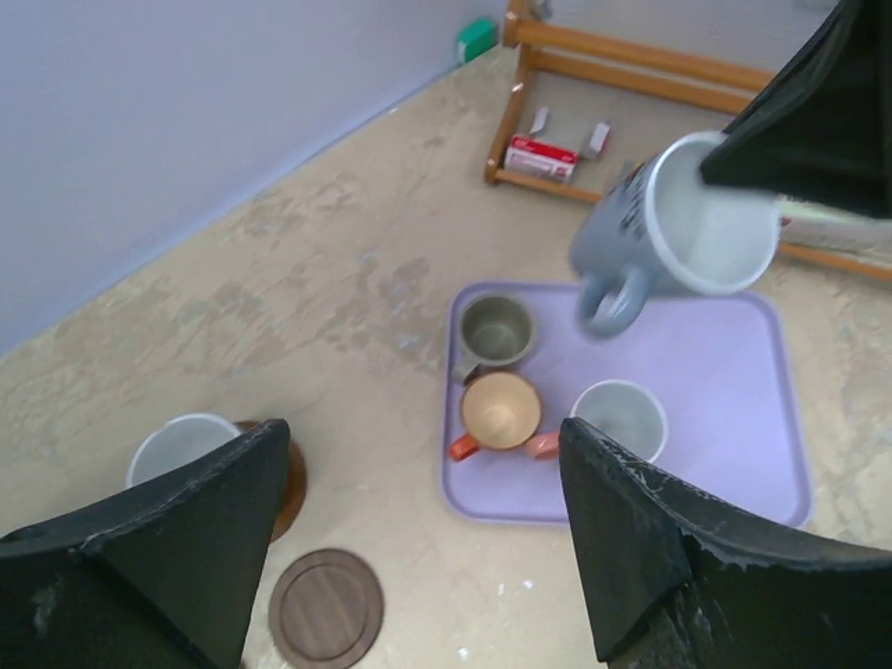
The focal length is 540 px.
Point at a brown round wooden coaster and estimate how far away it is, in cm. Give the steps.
Position in the image: (326, 602)
Endpoints: (269, 609), (382, 609)
Size in the image = 382 - 269 = 113 px
Physical size: about 8.9 cm
Depth = focal length * physical size / size in the image = 540 * 8.9 / 113 = 42.5 cm
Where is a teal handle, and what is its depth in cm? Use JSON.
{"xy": [602, 324], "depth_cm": 23.7}
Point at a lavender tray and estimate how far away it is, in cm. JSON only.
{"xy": [711, 356], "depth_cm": 49.7}
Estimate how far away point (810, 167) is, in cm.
20.8
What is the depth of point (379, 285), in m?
0.538
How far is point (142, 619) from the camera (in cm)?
7.6
